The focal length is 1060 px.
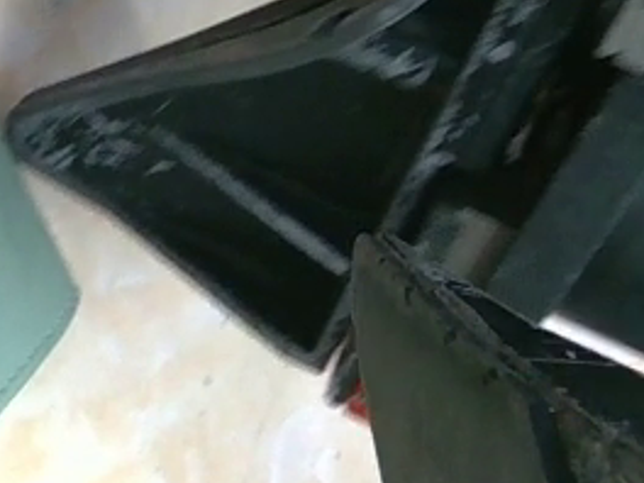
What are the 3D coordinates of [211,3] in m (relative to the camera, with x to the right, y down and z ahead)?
(-0.029, -0.062, 0.274)

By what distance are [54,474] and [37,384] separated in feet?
0.076

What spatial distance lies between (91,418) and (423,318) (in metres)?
0.147

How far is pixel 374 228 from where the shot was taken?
19.0 cm

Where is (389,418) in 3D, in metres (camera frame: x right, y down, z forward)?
(0.007, 0.022, 0.139)

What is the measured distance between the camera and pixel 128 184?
0.210 meters

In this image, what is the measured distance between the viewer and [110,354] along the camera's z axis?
25.6 cm

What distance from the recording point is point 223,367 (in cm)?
29.4

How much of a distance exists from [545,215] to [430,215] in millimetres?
18

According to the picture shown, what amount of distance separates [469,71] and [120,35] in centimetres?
10.9

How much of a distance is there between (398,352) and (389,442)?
1.3 centimetres

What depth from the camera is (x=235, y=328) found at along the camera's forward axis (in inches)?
11.67

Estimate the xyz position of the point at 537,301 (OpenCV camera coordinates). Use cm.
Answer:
(3.2, 0.9, 17.5)

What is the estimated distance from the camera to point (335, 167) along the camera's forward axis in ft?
0.644

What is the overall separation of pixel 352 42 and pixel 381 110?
1.9 centimetres

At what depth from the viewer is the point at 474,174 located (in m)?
0.176

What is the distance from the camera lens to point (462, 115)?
0.171 meters

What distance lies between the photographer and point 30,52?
22.5 cm
